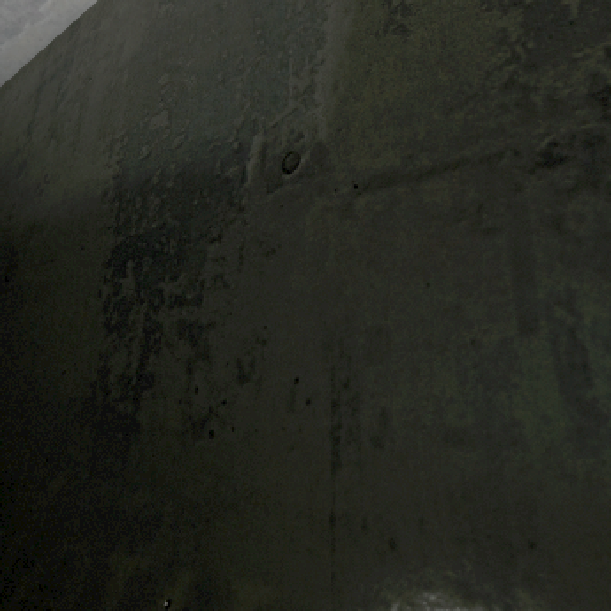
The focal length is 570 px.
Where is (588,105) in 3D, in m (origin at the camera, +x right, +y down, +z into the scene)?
(0.32, -0.24, 0.69)

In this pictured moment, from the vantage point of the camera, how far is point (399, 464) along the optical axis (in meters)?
0.74

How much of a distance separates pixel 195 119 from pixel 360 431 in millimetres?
748

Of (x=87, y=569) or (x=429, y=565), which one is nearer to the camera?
(x=429, y=565)

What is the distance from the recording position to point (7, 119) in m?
1.92

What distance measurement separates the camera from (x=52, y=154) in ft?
5.21

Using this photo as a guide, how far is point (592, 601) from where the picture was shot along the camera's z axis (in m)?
0.60

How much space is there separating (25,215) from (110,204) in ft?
1.57

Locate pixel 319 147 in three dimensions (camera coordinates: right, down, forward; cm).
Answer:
(2, -27, 93)

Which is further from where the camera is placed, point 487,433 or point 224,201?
point 224,201

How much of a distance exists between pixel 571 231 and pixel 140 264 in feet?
2.65

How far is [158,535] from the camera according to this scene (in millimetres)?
952

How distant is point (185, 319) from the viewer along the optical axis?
1.03 m

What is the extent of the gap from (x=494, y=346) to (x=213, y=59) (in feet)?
2.84

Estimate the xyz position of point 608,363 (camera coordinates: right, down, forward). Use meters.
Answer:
(0.29, 0.05, 0.63)

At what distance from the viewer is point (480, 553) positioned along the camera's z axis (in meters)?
0.66

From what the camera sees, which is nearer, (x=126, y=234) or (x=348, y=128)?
(x=348, y=128)

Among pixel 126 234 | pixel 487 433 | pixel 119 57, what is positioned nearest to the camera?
pixel 487 433

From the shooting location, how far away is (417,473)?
0.72 meters

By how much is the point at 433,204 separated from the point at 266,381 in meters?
0.36

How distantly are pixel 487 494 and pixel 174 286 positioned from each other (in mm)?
646

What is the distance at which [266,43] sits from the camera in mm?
1078

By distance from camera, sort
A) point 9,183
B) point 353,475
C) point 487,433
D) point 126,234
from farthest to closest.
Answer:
point 9,183, point 126,234, point 353,475, point 487,433
